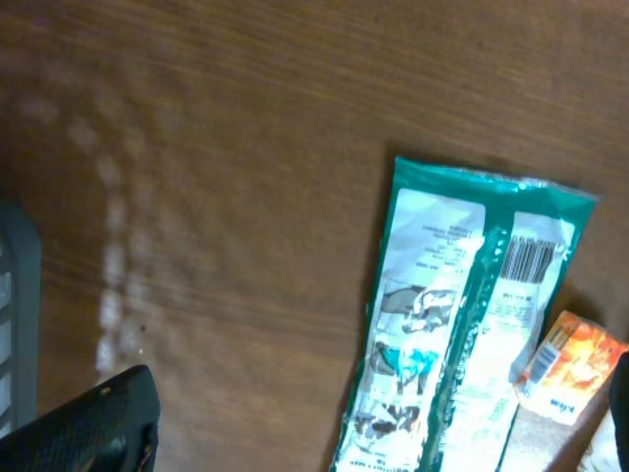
If the picture loses rows of pixels from its top, does the orange packet located at <573, 362> outlast the barcode located at <528, 256>?
Options: no | yes
Answer:
yes
Which side of the image centre is crowded by the orange packet located at <573, 362>, right or left?
Options: right | left
Answer:
right
To find the orange packet located at <573, 362> in a copy of this photo flipped top-to-bottom, should you look on the right or left?
Options: right | left
Answer:
right
